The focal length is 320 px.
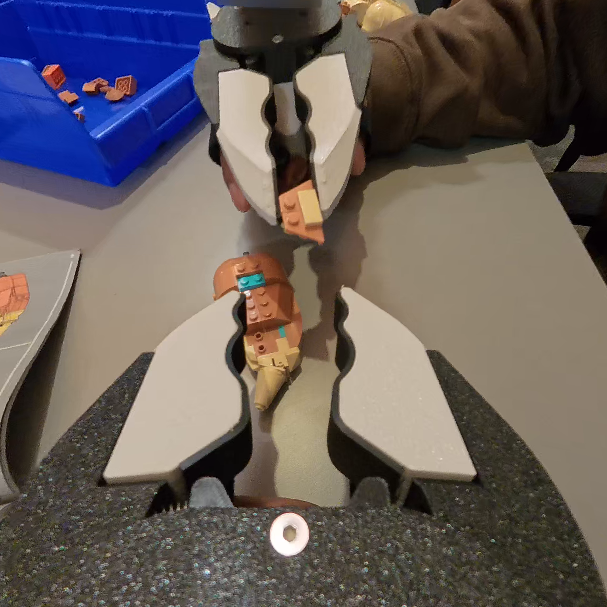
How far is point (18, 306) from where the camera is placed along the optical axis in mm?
213

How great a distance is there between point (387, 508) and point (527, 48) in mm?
370

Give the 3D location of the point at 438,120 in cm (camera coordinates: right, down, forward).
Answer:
(12.1, -16.2, 29.9)

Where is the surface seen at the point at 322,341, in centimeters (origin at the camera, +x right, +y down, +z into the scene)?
(1.2, 2.5, 20.1)

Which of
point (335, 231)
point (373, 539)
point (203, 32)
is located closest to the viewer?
point (373, 539)

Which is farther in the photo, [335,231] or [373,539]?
[335,231]

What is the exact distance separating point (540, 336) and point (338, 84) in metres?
0.186

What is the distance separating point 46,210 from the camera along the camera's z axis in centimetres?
28.4

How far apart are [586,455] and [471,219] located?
17.8 cm

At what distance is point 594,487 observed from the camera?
0.499ft

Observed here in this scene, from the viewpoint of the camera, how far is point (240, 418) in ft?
0.234

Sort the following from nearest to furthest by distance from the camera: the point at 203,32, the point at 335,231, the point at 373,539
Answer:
the point at 373,539 < the point at 335,231 < the point at 203,32

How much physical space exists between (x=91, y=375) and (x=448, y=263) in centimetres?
25.1

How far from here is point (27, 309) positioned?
21.0 cm

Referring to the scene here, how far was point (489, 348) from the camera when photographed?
7.74 inches

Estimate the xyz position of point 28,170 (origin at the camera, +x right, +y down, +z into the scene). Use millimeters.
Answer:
(-279, -134, 321)

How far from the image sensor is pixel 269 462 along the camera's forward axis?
159 millimetres

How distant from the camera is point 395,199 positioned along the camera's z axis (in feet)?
0.929

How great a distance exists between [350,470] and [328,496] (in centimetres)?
9.5

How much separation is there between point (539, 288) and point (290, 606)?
25.0 centimetres

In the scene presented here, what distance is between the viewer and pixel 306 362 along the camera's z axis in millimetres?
193
